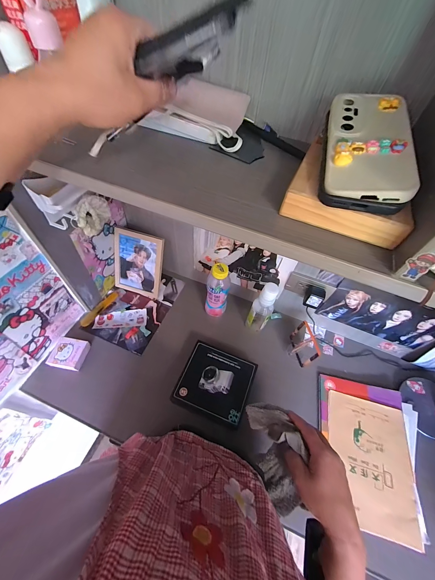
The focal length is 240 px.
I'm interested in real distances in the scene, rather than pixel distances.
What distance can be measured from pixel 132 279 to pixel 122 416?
0.39 meters

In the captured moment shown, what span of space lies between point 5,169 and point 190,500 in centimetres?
35.2

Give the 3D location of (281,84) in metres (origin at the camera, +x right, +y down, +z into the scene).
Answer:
(0.094, -0.301, 0.350)

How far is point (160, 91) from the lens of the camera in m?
0.23

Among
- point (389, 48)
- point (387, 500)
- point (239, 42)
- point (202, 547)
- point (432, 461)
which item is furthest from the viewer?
point (432, 461)

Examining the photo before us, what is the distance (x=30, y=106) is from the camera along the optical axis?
0.18 meters

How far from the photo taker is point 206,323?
848 mm

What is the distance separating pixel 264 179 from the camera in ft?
1.21

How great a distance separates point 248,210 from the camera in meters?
0.40

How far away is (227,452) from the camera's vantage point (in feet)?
1.15

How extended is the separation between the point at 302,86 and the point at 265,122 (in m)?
0.07

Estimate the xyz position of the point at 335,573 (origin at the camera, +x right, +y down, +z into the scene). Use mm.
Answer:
(143, 343, 288)

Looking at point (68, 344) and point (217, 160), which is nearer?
point (217, 160)

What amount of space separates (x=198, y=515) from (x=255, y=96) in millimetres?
547

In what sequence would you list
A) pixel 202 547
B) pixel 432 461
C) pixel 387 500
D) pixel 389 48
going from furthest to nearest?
pixel 432 461
pixel 387 500
pixel 389 48
pixel 202 547

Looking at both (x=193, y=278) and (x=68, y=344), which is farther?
(x=193, y=278)

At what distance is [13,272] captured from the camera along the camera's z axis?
486 mm

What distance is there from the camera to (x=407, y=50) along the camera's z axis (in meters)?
0.28

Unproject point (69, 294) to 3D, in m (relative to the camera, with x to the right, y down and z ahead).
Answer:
(-0.402, 0.012, 0.646)

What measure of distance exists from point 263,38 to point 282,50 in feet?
0.10

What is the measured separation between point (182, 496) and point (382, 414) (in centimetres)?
63.0

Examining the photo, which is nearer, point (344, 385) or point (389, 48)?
point (389, 48)

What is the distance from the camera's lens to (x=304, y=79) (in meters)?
0.34
